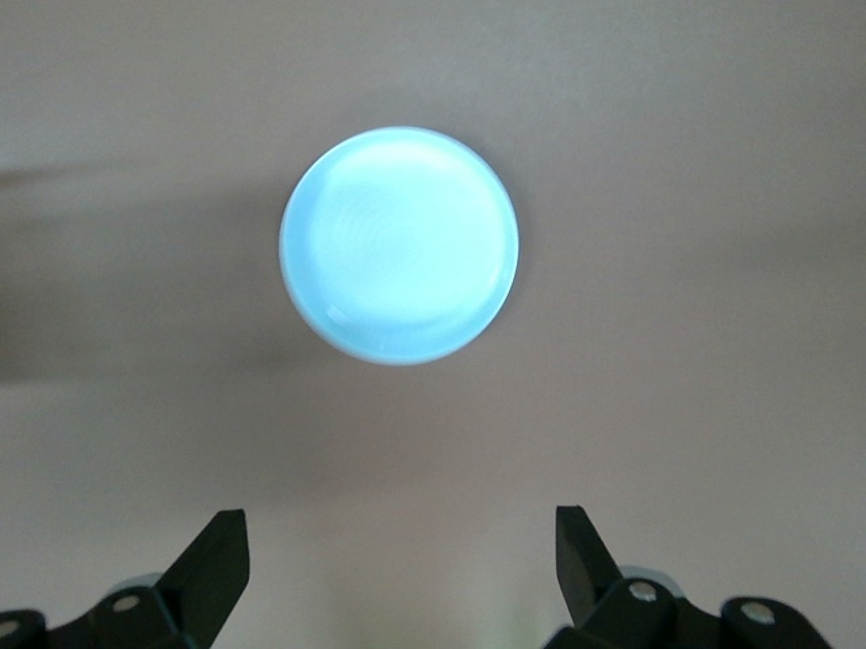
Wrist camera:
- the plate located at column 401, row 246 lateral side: Left
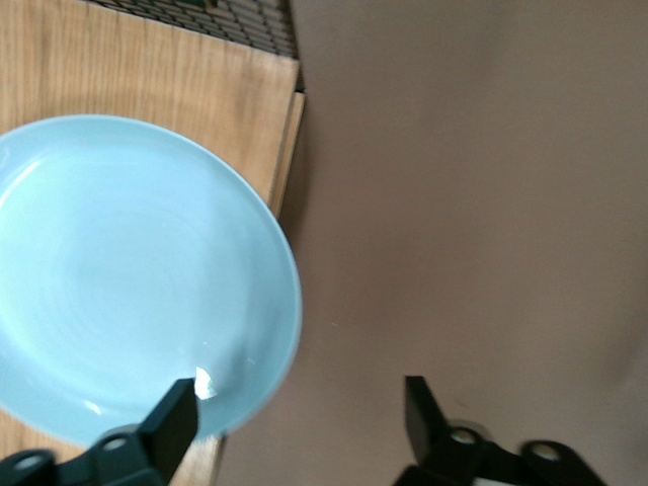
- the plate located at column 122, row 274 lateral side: Left
